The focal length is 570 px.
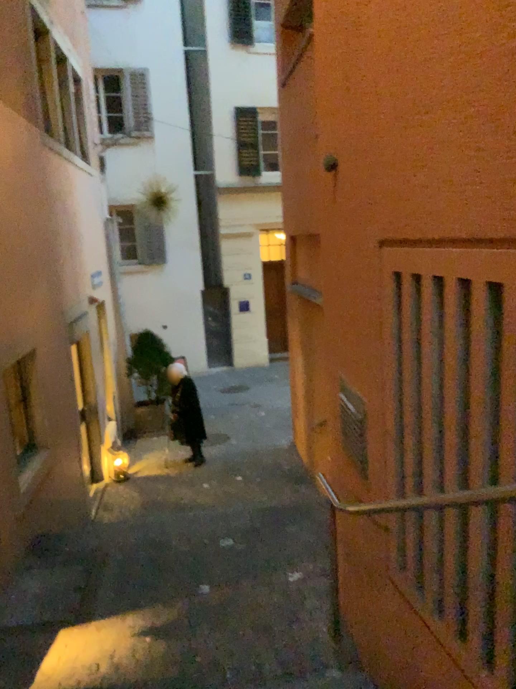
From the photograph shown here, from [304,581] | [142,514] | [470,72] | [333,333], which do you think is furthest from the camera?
[142,514]

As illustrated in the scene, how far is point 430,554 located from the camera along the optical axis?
1.91 metres

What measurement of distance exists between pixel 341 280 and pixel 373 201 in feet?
1.72

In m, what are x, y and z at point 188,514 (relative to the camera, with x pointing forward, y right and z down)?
(4.74, -0.57, 1.46)

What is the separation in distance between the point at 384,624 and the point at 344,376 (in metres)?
1.05

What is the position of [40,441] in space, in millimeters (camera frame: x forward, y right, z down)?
(4914, -1854, 893)

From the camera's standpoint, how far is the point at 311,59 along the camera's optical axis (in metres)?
2.86

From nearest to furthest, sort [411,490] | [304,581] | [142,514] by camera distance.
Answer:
[411,490] → [304,581] → [142,514]

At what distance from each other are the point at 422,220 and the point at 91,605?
3114 mm

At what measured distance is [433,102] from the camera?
1.63 metres

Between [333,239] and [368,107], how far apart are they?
66 centimetres

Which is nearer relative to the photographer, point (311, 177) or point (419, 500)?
point (419, 500)

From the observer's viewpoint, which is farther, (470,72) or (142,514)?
(142,514)

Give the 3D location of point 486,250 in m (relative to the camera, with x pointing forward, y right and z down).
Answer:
(1.48, 0.59, -0.22)

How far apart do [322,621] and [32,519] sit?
2.42m

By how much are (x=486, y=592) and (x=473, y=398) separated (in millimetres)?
549

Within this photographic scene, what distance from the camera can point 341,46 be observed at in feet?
7.29

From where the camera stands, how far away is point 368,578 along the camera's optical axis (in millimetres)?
2555

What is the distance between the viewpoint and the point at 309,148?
3.10 meters

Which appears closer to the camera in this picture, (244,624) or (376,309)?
(376,309)

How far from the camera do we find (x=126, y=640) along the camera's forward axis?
3.20 meters

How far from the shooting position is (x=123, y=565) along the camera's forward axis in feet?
13.1

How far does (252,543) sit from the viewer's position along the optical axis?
4168 mm
